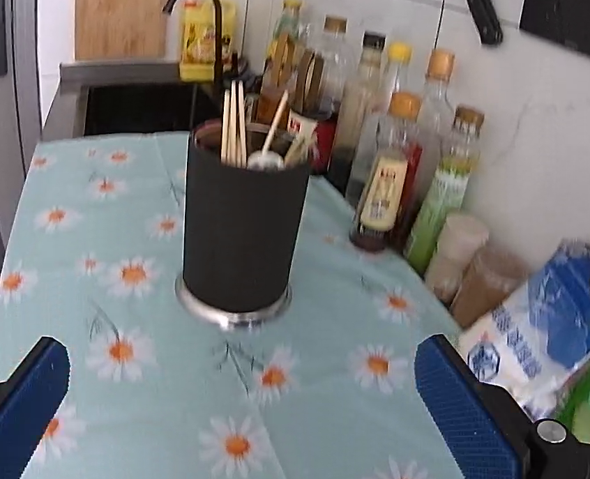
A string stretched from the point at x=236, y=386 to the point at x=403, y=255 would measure 29 cm.
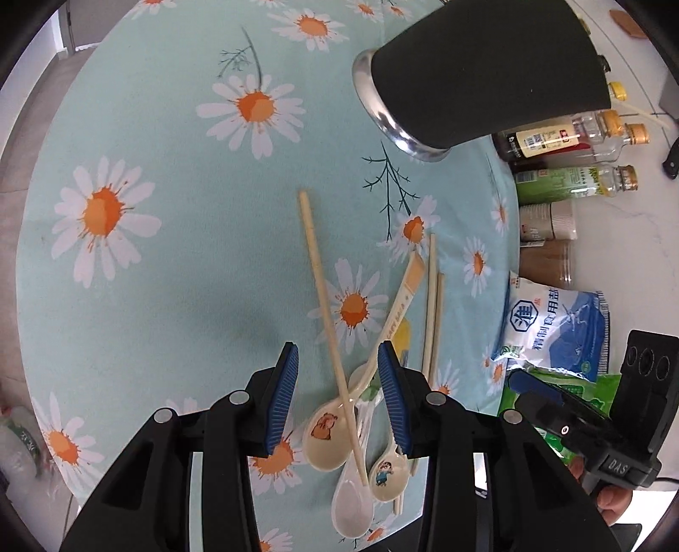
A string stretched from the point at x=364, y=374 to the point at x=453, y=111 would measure 18 cm.
